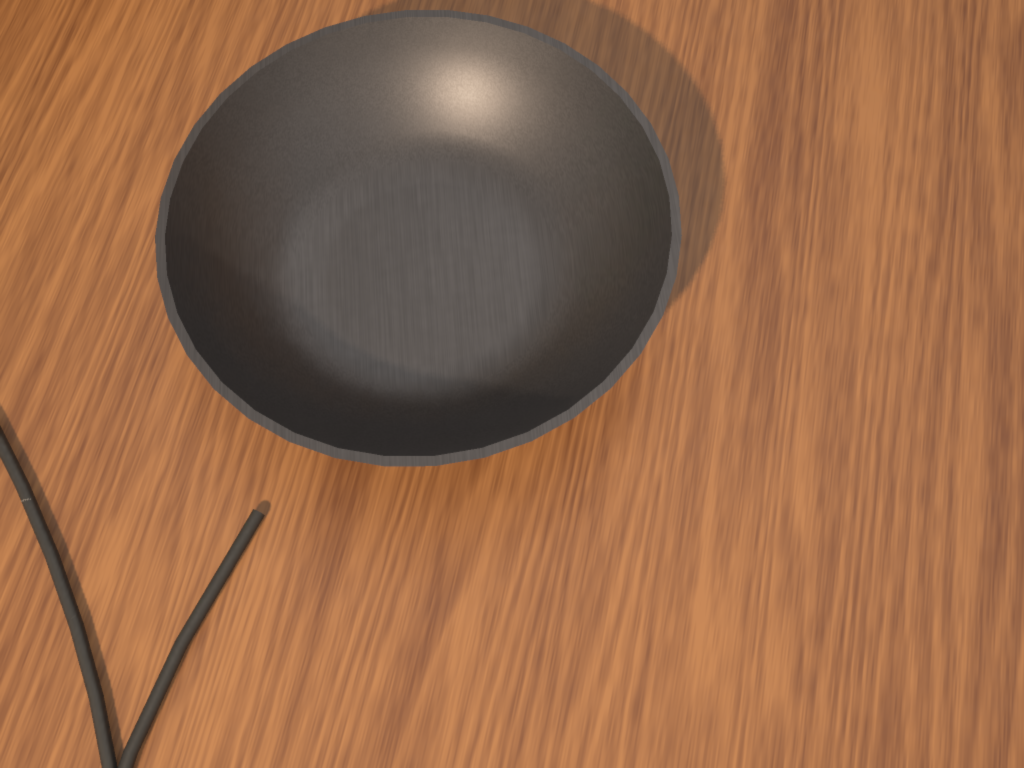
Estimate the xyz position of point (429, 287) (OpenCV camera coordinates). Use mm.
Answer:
(-28, -32, 352)

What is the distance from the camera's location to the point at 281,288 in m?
0.348

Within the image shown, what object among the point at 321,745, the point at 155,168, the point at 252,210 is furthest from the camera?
the point at 155,168

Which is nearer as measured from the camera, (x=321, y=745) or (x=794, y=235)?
(x=321, y=745)

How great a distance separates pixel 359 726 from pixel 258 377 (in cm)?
10.8

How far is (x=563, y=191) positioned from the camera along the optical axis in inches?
14.11

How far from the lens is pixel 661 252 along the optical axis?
0.322 m

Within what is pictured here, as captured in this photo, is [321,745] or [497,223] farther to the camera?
[497,223]

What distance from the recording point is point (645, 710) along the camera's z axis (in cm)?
30.4

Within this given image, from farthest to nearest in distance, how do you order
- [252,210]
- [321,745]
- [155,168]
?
[155,168] > [252,210] > [321,745]

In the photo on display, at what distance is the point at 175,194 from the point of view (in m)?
0.327

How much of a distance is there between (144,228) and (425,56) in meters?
0.115

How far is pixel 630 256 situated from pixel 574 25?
0.116m

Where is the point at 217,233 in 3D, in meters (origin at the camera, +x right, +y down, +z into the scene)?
(-0.096, -0.049, 0.339)

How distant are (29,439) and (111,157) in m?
0.108

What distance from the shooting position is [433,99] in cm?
36.6

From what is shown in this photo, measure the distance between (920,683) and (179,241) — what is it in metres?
0.260

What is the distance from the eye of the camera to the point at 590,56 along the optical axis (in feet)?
1.289

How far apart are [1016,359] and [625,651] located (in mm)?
163

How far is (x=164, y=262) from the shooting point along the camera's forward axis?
0.316 m

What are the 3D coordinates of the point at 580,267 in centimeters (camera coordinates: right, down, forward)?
(2.3, -3.9, 34.9)

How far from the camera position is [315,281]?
35.3cm
